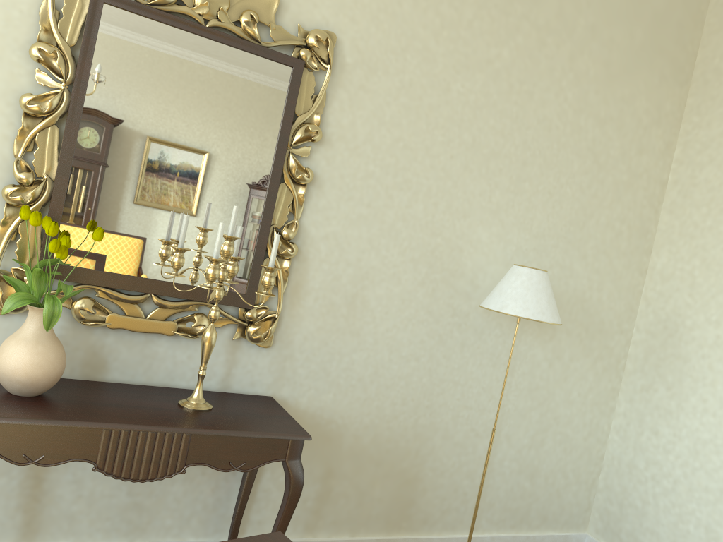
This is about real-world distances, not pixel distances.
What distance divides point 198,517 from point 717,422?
2552mm

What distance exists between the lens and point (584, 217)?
341 centimetres

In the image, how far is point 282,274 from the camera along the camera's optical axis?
8.80ft

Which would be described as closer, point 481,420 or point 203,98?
point 203,98

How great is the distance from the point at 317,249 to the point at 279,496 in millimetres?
1130

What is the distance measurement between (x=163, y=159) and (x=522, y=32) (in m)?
1.86

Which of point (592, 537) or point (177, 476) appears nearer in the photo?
point (177, 476)

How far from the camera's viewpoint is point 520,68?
10.2 feet

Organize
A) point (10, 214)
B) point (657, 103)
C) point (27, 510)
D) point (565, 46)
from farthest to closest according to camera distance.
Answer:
point (657, 103) → point (565, 46) → point (27, 510) → point (10, 214)

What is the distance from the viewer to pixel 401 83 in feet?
9.30

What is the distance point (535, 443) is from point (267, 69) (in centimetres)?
241

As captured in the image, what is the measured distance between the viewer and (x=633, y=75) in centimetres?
343

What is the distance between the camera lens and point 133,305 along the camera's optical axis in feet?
7.96

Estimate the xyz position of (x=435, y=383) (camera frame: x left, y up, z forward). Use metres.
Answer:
(-0.37, -0.56, 3.12)

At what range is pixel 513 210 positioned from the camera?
10.5ft

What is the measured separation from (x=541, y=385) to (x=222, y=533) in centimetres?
181

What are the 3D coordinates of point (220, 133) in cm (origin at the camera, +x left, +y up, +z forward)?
(55, 54, 246)

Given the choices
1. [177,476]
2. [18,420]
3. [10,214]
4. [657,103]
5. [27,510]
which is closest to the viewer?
[18,420]

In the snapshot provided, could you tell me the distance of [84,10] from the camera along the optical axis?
7.28ft

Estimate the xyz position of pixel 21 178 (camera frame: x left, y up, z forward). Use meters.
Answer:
(1.18, 0.32, 2.17)

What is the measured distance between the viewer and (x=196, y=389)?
7.58 feet

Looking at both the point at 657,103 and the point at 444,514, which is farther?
the point at 657,103

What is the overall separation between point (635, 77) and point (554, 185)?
804 millimetres
